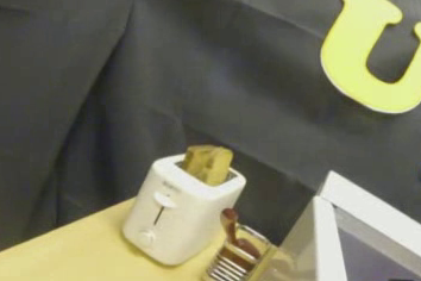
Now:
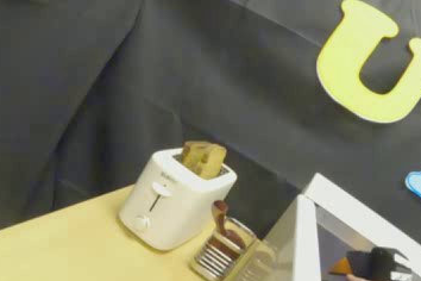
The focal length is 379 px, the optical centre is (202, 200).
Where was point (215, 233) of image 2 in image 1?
[227, 244]
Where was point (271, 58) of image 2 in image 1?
[273, 54]
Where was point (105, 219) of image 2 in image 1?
[107, 235]
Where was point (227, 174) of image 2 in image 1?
[235, 179]
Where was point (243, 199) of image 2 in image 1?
[254, 204]
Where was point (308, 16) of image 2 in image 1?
[307, 7]
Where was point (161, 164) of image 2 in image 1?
[162, 173]
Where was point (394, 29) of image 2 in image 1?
[397, 14]
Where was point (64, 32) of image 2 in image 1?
[53, 40]
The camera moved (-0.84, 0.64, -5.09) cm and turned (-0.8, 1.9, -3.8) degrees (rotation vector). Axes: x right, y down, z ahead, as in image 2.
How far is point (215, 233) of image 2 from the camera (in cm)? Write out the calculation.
Same point in image 1: (227, 244)
Lens distortion: too large to triangulate
Depth ≈ 69.6 cm
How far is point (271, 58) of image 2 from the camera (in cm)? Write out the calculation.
Same point in image 1: (273, 54)
Lens distortion: too large to triangulate
Depth ≈ 97.2 cm
